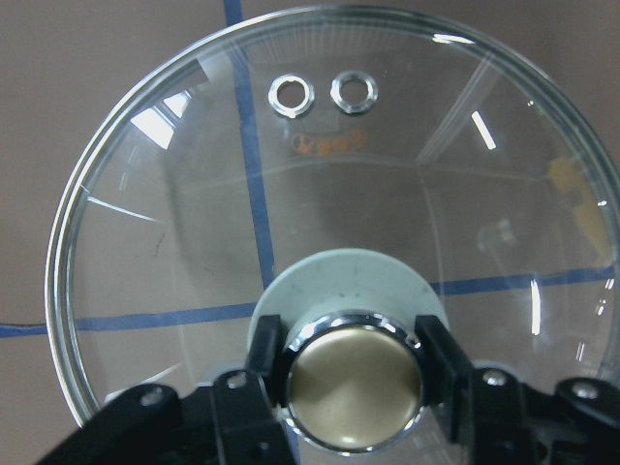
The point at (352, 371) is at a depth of 0.124 m.
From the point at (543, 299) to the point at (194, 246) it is 0.233 m.
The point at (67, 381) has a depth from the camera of 0.191 m.
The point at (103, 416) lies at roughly 0.097 m from the camera.
